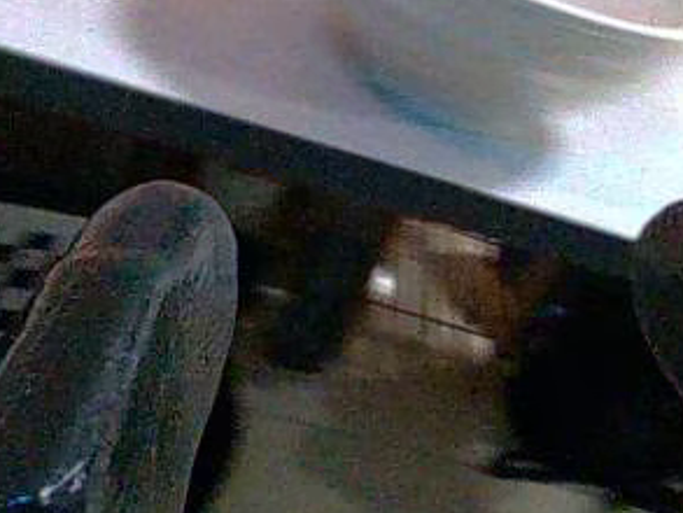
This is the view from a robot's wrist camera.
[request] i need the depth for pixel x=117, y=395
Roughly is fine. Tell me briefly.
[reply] Roughly 0.07 m from the viewpoint.
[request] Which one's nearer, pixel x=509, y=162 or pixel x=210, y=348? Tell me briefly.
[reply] That would be pixel x=210, y=348.
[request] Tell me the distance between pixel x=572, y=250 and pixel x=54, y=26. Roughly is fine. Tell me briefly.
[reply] ~0.17 m
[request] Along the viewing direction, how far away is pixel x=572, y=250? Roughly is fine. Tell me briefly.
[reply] 0.29 m from the camera.
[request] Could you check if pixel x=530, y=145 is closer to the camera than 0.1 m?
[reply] no
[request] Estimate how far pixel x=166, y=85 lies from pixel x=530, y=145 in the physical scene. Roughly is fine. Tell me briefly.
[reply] About 0.12 m.
